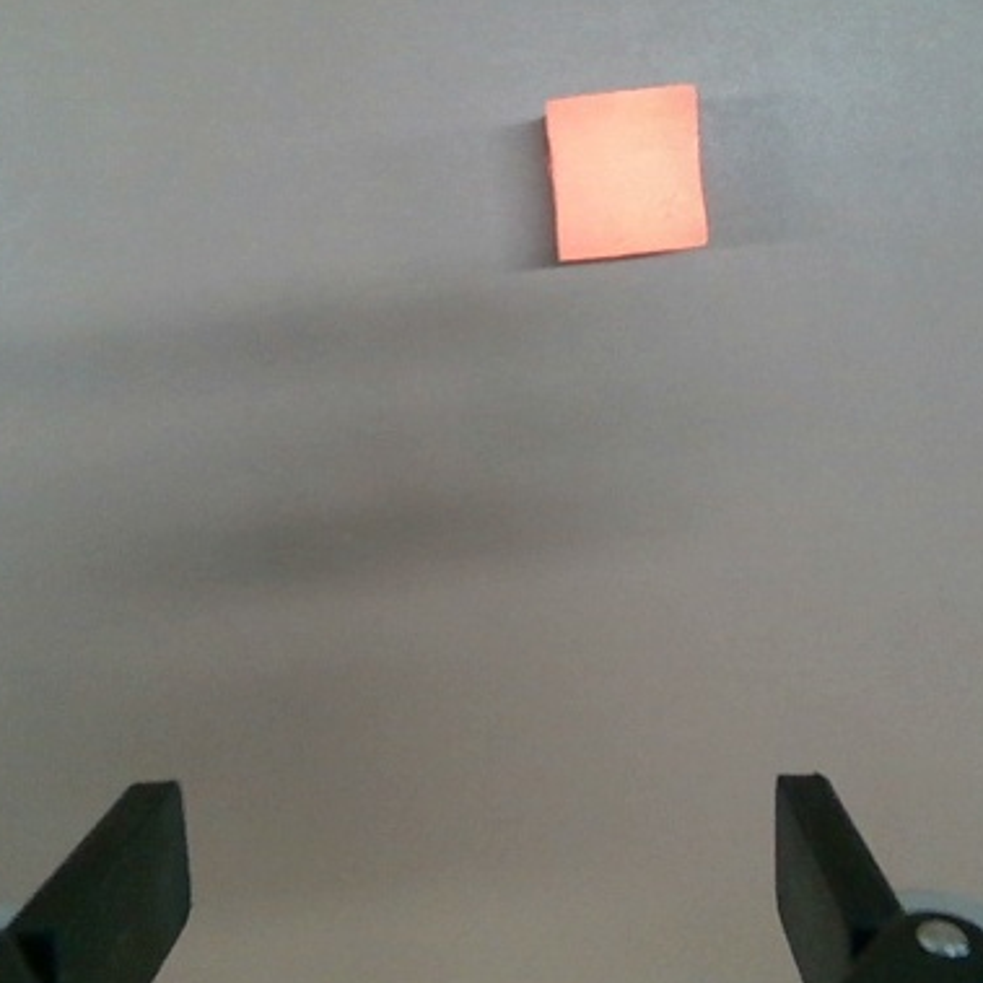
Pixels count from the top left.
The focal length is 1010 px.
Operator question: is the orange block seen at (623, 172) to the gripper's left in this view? No
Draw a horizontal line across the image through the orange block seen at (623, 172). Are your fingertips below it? Yes.
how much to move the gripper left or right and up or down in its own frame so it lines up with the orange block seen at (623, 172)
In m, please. Move the gripper 0.044 metres to the right and 0.135 metres up.
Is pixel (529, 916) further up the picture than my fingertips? No.
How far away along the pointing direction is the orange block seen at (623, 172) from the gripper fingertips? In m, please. 0.265 metres more.
